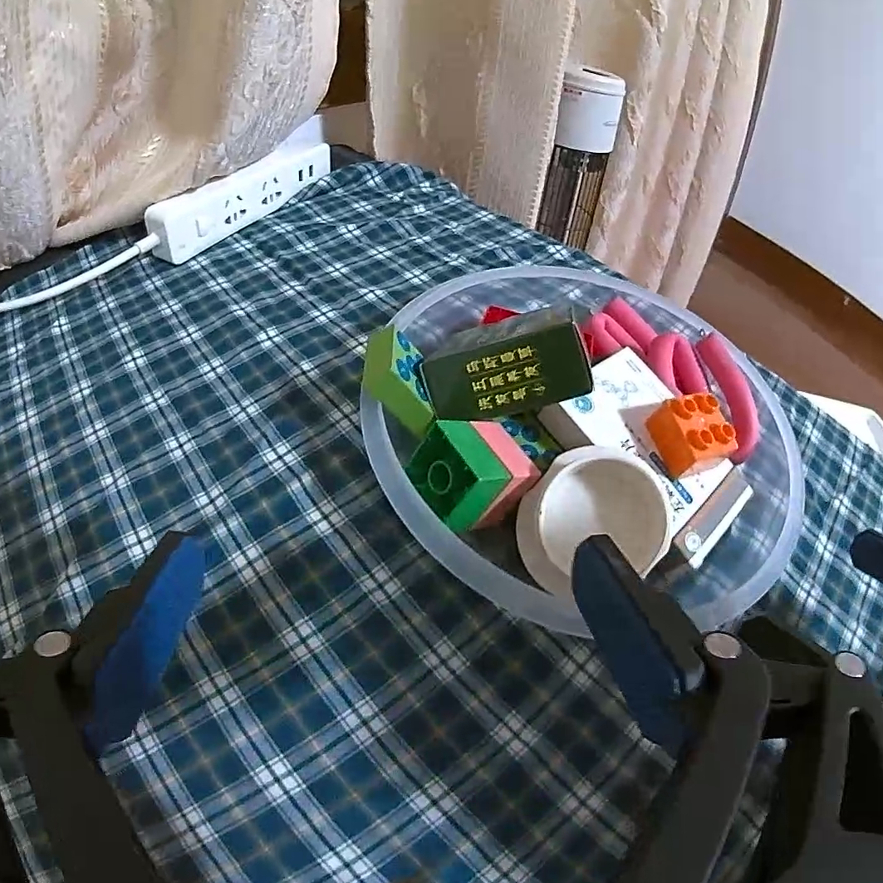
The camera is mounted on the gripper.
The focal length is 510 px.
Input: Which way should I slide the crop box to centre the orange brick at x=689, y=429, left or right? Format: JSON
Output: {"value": "right"}
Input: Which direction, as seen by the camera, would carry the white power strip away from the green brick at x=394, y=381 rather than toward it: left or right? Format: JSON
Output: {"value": "left"}
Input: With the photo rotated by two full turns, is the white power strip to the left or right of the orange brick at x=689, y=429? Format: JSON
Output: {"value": "left"}
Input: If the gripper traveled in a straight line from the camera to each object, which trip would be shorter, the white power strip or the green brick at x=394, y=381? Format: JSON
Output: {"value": "the green brick"}
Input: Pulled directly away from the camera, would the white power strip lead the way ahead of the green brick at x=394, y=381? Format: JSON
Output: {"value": "yes"}
